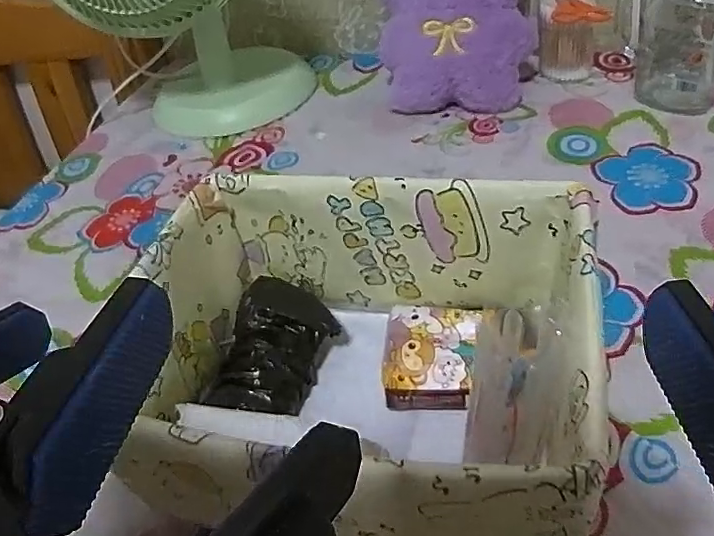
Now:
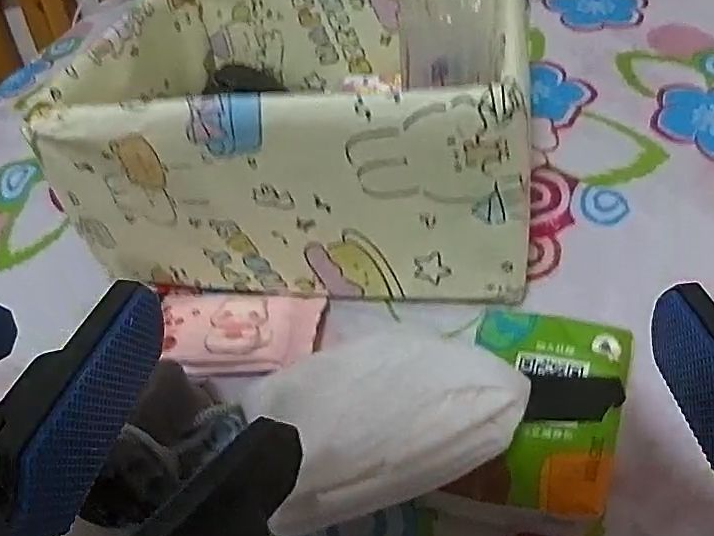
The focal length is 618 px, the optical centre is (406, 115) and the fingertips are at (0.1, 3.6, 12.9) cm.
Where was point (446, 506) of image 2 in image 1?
out of view
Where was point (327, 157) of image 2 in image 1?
[396, 506]
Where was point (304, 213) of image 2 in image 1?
[366, 528]
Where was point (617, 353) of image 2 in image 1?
out of view
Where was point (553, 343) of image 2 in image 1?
out of view
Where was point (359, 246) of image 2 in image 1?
out of view
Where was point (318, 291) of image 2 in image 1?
out of view
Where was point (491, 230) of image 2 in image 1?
out of view
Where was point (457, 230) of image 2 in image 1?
out of view
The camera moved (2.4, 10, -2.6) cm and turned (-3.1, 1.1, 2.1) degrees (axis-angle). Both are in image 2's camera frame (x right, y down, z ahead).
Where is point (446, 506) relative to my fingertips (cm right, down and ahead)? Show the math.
Match in image 1: out of view, so can't triangulate
Depth by eye: about 15.3 cm
Right of the camera: about 1.2 cm
Down from the camera: about 11.3 cm
From the fingertips = (right, down, depth) - fingertips = (1.2, 11.3, 15.3) - (0.1, 3.6, 12.9) = (1.1, 7.7, 2.4) cm
Is that point where the fingertips would close? no
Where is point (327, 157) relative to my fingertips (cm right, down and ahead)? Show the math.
Match in image 1: (396, 506)
Lens distortion: too large to triangulate
Depth by eye: about 19.8 cm
Right of the camera = (x - centre x) * depth / focal length = (327 - 406) * 19.8 / 618 = -2.5 cm
Down from the camera = (y - centre y) * depth / focal length = (157 - 115) * 19.8 / 618 = 1.3 cm
From the fingertips = (right, down, depth) - fingertips = (-2.5, 1.3, 19.8) - (0.1, 3.6, 12.9) = (-2.6, -2.3, 6.9) cm
Is that point where the fingertips would close? no
